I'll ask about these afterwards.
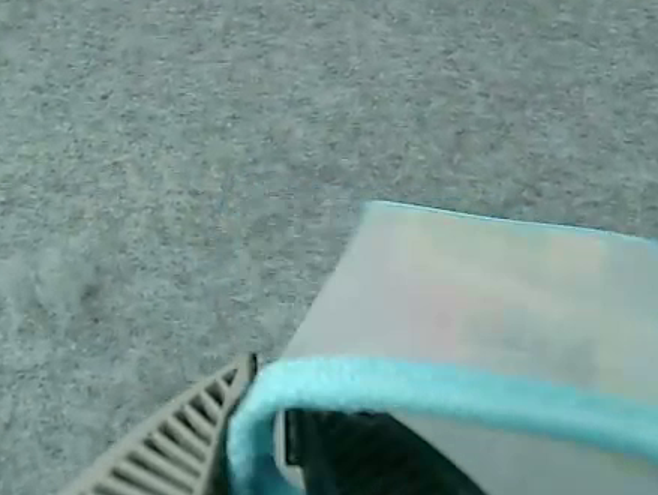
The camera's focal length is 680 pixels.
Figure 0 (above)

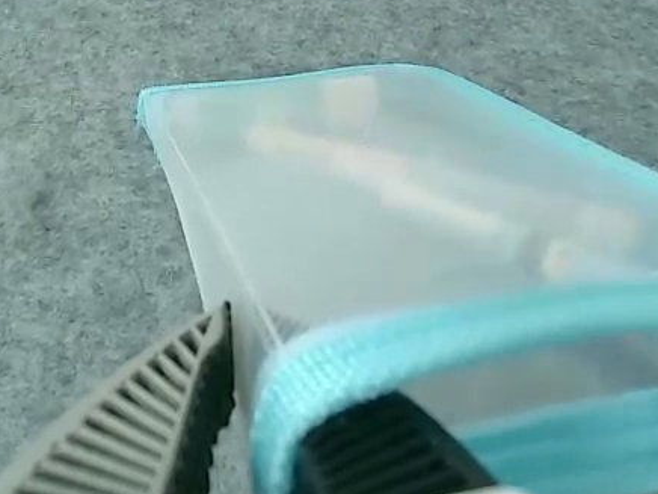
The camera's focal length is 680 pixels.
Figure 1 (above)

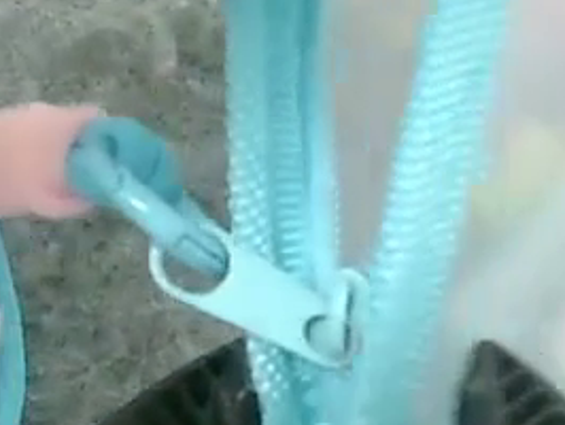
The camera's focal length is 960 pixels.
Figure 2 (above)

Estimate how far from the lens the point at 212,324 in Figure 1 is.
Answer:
Somewhere near 0.127 m.
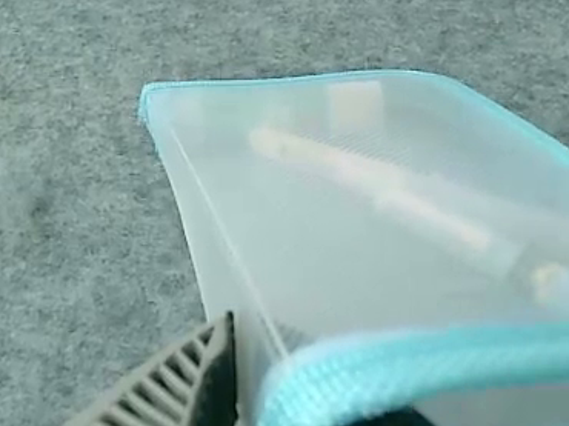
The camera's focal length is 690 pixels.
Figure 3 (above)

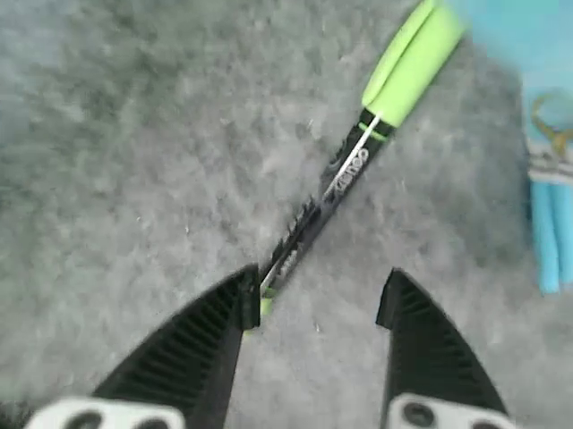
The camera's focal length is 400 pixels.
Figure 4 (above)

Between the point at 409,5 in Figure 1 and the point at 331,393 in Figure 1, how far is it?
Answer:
Around 0.274 m, point to point.
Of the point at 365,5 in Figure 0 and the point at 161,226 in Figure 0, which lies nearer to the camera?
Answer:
Should be the point at 161,226 in Figure 0.
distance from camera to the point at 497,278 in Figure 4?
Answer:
I'd say 0.152 m.
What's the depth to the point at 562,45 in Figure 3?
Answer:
About 0.316 m from the camera.
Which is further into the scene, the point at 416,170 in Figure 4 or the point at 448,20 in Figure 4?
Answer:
The point at 416,170 in Figure 4, I'd say.
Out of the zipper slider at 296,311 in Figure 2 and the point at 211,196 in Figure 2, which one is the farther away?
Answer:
The point at 211,196 in Figure 2 is the more distant one.
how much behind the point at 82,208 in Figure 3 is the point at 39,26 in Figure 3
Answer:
I'd say 0.057 m.
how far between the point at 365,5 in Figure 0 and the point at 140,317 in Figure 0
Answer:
Roughly 0.239 m in a straight line.
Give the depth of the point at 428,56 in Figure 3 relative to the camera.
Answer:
Around 0.313 m.
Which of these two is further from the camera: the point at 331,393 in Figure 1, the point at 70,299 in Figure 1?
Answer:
The more distant is the point at 70,299 in Figure 1.
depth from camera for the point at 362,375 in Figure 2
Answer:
The depth is 0.119 m.
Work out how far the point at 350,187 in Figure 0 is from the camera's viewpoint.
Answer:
Somewhere near 0.321 m.
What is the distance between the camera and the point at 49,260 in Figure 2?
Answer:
It's roughly 0.210 m from the lens.
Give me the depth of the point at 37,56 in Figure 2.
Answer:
Close to 0.216 m.
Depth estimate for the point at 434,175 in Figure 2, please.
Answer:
The camera is 0.116 m from the point at 434,175 in Figure 2.
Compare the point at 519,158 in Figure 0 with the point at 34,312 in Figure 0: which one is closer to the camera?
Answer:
The closer one is the point at 34,312 in Figure 0.
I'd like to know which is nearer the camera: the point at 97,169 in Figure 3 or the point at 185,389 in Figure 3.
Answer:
Pretty sure it's the point at 185,389 in Figure 3.
